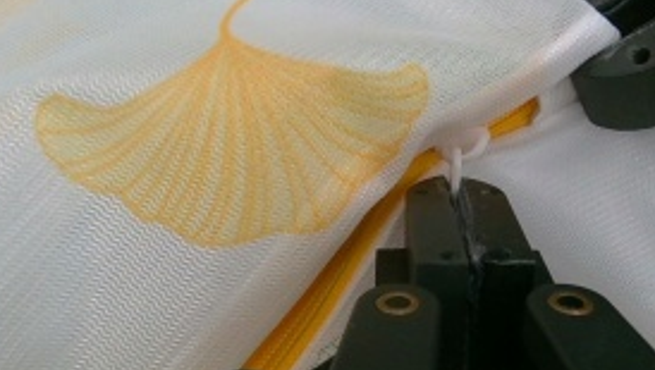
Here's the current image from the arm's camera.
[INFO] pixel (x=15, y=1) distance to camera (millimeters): 135
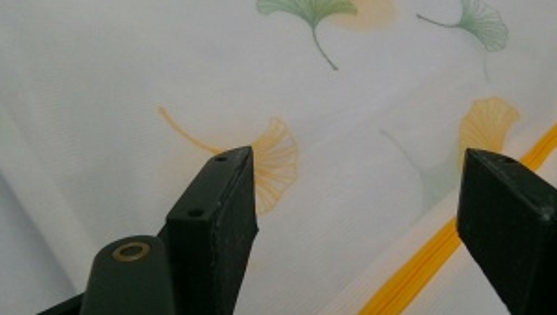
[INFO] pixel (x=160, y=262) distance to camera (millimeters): 70
